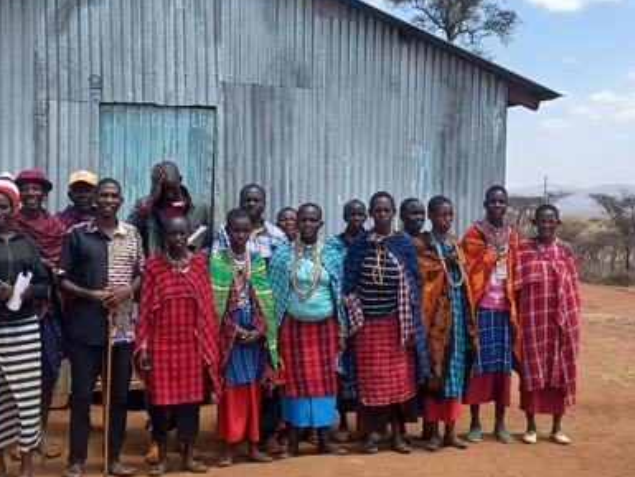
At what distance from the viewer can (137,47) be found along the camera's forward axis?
6.87m

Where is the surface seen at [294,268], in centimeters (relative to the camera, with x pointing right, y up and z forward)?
(-14, -18, 516)

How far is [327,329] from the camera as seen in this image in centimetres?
527

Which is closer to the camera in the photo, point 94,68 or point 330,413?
point 330,413

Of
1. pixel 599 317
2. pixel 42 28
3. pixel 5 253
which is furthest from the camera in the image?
pixel 599 317

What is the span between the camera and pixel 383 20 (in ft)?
24.2

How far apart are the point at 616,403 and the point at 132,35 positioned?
529cm

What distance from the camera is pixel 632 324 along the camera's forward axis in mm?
13571

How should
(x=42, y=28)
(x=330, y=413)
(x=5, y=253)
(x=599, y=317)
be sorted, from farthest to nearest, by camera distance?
1. (x=599, y=317)
2. (x=42, y=28)
3. (x=330, y=413)
4. (x=5, y=253)

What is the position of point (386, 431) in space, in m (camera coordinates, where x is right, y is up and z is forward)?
(0.50, -1.38, 6.00)

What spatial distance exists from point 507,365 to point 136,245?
2623mm

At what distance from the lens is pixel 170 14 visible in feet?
22.8

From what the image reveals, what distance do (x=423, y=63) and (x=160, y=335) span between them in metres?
3.90

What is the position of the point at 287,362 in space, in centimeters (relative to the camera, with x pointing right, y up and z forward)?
(-18, -76, 523)

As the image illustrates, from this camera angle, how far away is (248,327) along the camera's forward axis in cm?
507

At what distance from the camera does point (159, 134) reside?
274 inches

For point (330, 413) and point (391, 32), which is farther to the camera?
point (391, 32)

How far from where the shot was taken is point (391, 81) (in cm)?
745

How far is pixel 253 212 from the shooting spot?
5.25m

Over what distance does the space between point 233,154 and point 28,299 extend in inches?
112

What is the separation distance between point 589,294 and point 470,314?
13.6 m

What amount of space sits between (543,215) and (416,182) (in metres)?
2.09

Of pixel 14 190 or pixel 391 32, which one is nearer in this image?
pixel 14 190
